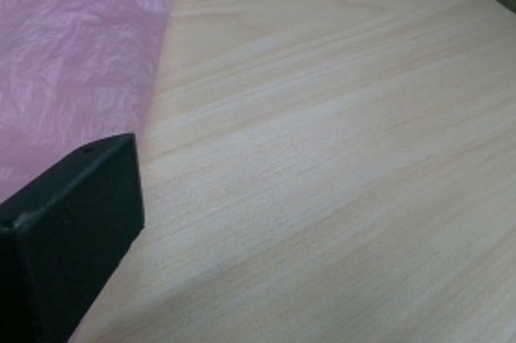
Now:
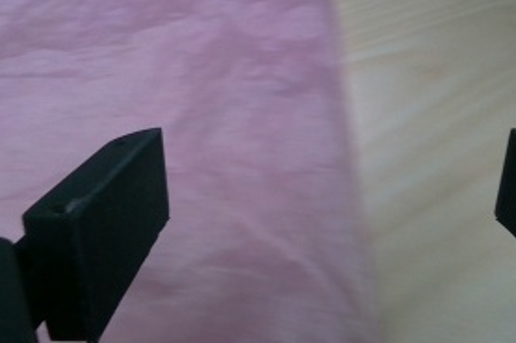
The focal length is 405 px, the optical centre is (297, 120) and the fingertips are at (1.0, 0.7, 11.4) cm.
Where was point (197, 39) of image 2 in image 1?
out of view
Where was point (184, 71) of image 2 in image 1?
out of view
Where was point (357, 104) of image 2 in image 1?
[174, 49]
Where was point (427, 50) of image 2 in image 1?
[259, 13]
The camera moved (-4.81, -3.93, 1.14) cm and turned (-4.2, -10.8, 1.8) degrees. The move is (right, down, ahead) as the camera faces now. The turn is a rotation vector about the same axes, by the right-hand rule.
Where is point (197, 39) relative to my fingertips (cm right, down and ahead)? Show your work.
In image 1: out of view, so can't triangulate
Depth ~ 18.8 cm
Right of the camera = (x - centre x) * depth / focal length = (197 - 297) * 18.8 / 405 = -4.6 cm
Down from the camera = (y - centre y) * depth / focal length = (39 - 120) * 18.8 / 405 = -3.8 cm
Offset = (right, down, depth) - fingertips = (-4.6, -3.8, 18.8) - (1.0, 0.7, 11.4) = (-5.6, -4.5, 7.4) cm
Between the fingers? no
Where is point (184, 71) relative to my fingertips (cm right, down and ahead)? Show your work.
In image 1: out of view, so can't triangulate
Depth ~ 17.6 cm
Right of the camera = (x - centre x) * depth / focal length = (184 - 297) * 17.6 / 405 = -4.9 cm
Down from the camera = (y - centre y) * depth / focal length = (71 - 120) * 17.6 / 405 = -2.1 cm
Offset = (right, down, depth) - fingertips = (-4.9, -2.1, 17.6) - (1.0, 0.7, 11.4) = (-5.9, -2.8, 6.2) cm
Between the fingers? no
